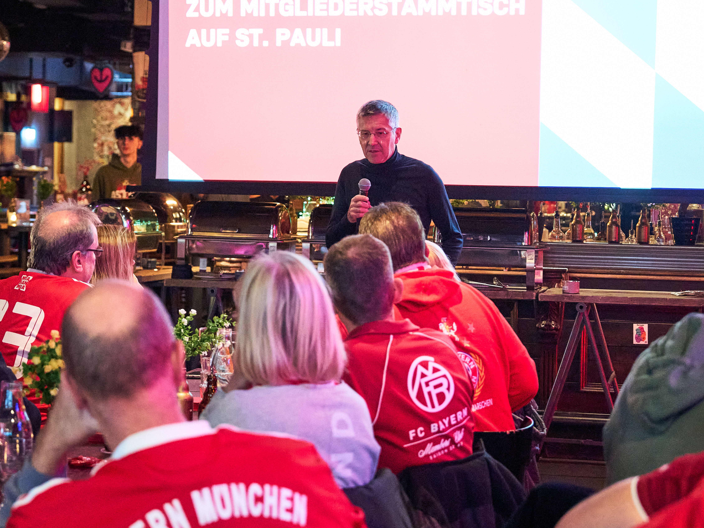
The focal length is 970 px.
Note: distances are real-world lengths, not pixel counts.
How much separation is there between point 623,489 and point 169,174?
468 cm

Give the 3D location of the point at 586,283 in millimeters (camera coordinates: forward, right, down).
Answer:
(5313, 1281, 109)

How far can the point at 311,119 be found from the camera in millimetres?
5537

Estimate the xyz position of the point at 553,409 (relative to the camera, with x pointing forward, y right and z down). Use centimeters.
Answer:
(477, 99, 71)

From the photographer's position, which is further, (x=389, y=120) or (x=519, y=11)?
(x=519, y=11)

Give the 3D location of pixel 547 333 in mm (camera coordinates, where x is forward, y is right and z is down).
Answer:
(5007, 1006, 358)

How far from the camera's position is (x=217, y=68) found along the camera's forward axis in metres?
5.58

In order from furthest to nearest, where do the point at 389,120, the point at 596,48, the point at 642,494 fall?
the point at 596,48
the point at 389,120
the point at 642,494

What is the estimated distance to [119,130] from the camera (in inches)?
343

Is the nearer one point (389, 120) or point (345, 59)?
point (389, 120)

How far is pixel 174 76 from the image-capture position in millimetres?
5623

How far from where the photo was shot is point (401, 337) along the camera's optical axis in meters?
2.29

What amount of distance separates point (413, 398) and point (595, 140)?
3439 millimetres

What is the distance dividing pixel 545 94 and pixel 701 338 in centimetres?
377

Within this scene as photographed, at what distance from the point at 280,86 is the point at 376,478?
13.2 feet

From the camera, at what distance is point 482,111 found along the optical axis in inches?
212

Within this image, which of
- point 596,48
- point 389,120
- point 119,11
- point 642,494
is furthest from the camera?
point 119,11

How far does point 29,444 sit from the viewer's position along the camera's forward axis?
79.0 inches

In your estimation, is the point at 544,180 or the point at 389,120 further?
the point at 544,180

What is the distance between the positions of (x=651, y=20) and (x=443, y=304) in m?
3.05

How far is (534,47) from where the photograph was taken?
209 inches

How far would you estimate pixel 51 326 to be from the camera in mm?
2981

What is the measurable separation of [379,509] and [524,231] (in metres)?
3.71
